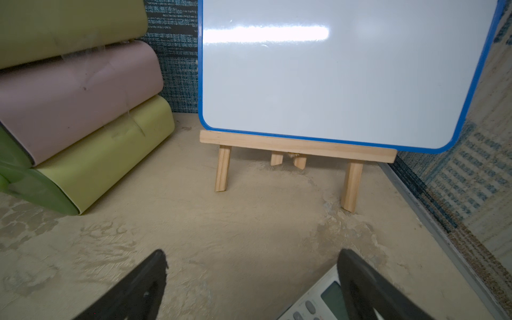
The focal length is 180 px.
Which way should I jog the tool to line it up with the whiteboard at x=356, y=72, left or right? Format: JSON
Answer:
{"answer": "right"}
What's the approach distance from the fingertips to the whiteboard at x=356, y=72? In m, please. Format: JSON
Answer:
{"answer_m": 0.153}
